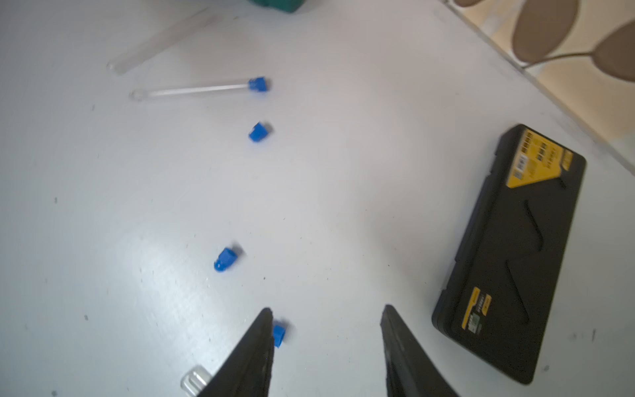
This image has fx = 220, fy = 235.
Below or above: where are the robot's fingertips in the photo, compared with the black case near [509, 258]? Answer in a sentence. The robot's fingertips appear below the black case near [509, 258] in the photo.
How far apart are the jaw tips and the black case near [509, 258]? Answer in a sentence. The black case is 24.5 centimeters away.
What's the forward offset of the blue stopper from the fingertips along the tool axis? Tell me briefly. Something like 25.7 centimeters.
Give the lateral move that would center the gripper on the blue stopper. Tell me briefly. 8.7 centimeters to the left or so.
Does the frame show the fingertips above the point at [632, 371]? Yes.
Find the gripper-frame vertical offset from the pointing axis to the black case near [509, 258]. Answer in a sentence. The gripper should go 7.5 centimeters down.
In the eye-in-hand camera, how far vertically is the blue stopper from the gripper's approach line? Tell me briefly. About 7.9 centimeters up.
